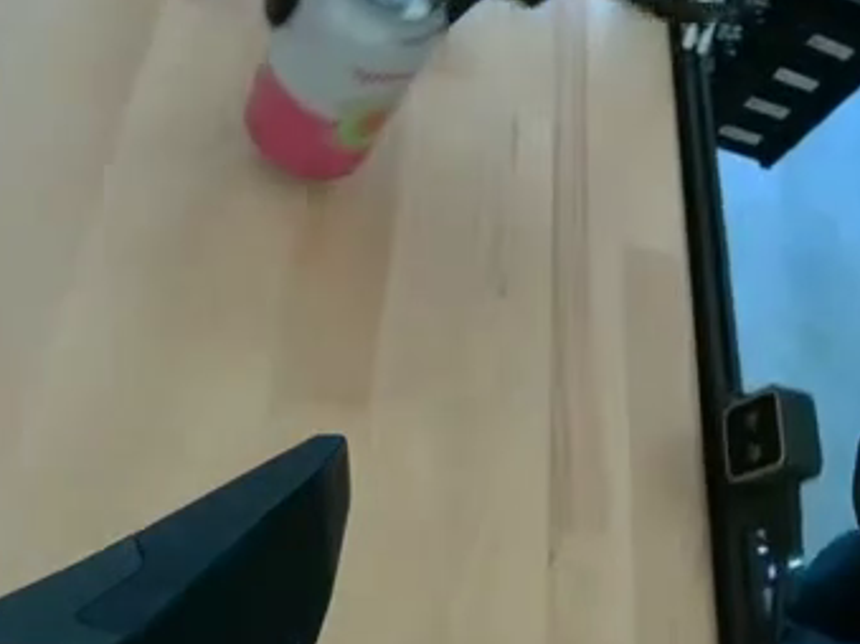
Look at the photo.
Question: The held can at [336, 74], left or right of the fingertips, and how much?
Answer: Best guess: 89 mm left.

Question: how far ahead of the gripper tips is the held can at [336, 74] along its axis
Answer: Estimated 273 mm.

